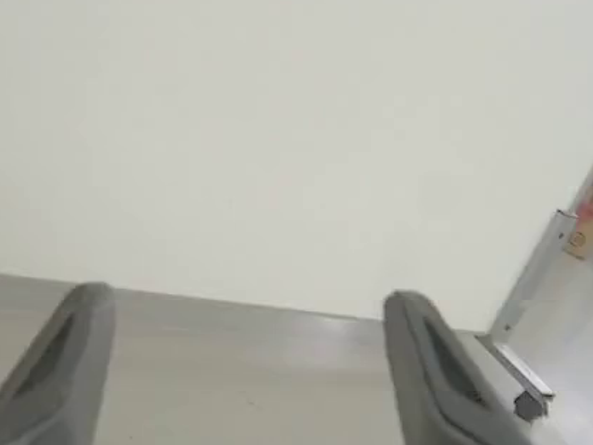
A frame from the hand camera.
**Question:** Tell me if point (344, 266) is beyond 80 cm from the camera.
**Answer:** yes

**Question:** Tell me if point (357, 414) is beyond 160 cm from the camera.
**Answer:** no

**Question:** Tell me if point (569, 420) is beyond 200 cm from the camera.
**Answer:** no

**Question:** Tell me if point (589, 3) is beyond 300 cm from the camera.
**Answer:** no

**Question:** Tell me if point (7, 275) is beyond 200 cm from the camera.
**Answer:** no

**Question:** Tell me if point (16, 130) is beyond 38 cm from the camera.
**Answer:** yes

